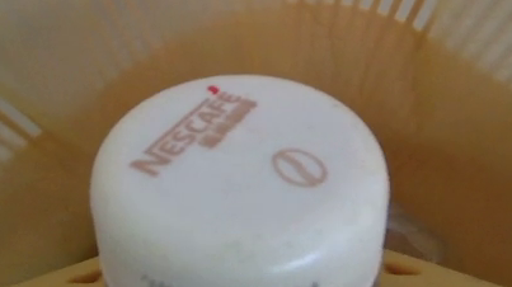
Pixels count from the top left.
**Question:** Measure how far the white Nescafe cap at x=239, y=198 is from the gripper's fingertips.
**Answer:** My estimate: 0.043 metres.

